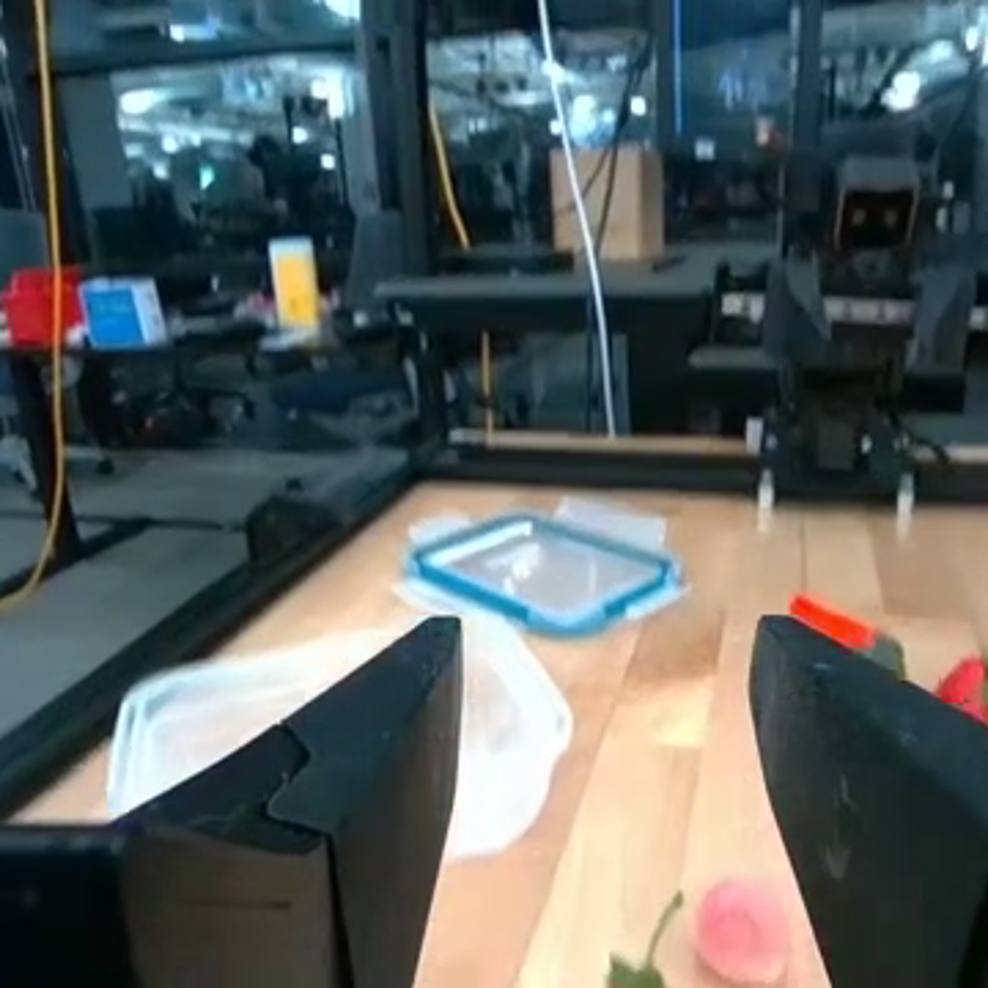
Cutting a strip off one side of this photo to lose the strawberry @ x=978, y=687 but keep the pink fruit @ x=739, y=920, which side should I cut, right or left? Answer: right
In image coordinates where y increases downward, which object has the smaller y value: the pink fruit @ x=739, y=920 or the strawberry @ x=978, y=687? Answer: the strawberry
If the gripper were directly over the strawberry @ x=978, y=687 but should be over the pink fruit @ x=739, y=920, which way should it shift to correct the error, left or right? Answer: left
